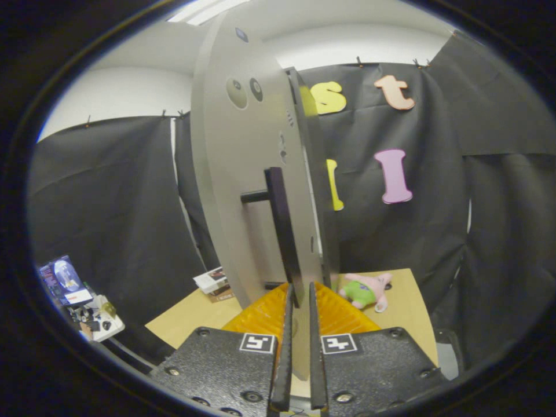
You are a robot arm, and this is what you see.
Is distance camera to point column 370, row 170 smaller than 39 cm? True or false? false
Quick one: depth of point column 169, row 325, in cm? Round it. 59 cm
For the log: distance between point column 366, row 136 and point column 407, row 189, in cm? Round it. 37 cm
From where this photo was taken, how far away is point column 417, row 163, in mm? 733 mm
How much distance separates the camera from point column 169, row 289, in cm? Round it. 111 cm
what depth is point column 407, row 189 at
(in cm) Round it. 78 cm
